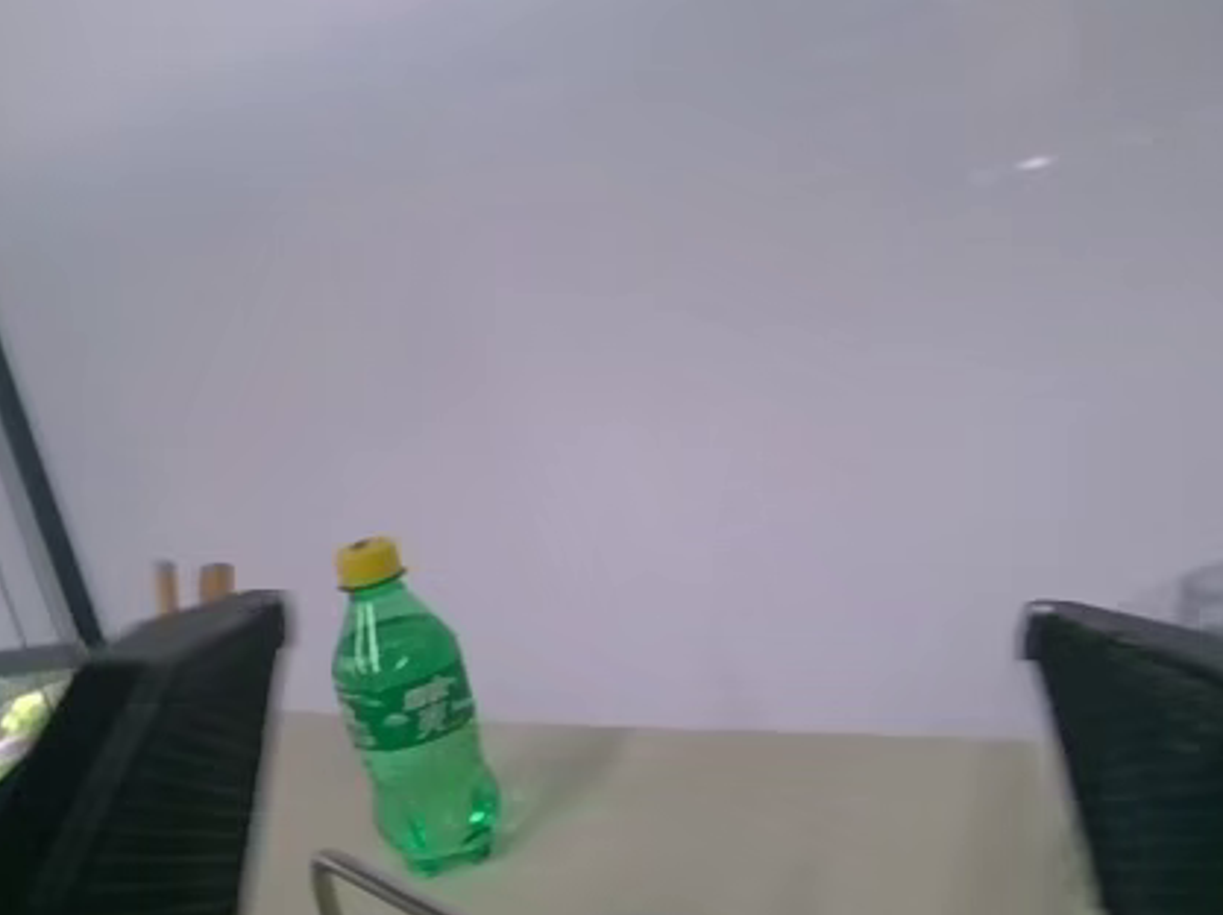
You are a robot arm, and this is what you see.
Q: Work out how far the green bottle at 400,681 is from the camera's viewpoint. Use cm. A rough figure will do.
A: About 57 cm.
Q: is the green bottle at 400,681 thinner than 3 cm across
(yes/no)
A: No.
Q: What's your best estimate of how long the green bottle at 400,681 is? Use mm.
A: About 170 mm.
